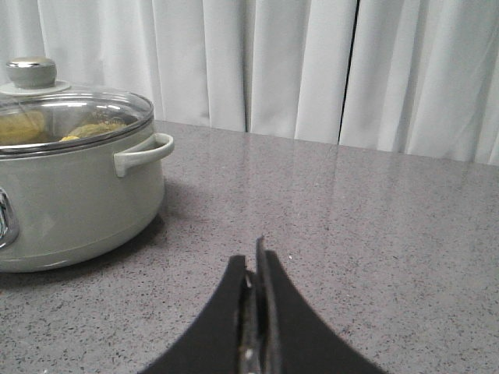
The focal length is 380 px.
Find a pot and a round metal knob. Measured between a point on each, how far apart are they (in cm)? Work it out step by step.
Pot: at (82, 149), depth ≈ 35.0 cm
Round metal knob: at (32, 73), depth ≈ 39.3 cm
Difference across the image ≈ 10.6 cm
Depth difference = 39.3 - 35.0 = 4.3 cm
Straight-line distance = √(difference across the image² + depth difference²) = √(10.6² + 4.3²) = 11.4 cm
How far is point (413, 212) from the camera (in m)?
0.532
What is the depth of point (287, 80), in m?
0.769
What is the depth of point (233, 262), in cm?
10.7
